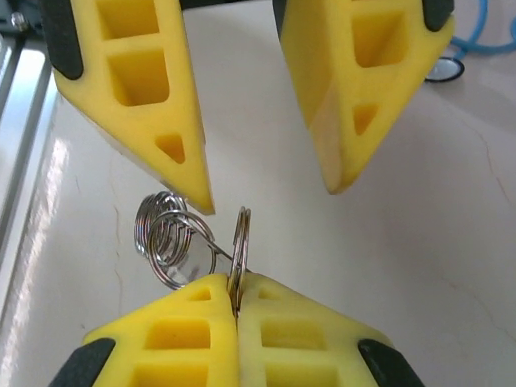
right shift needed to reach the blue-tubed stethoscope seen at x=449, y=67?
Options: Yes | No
Yes

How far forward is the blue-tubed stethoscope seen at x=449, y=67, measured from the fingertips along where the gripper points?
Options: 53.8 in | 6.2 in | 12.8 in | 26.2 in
12.8 in

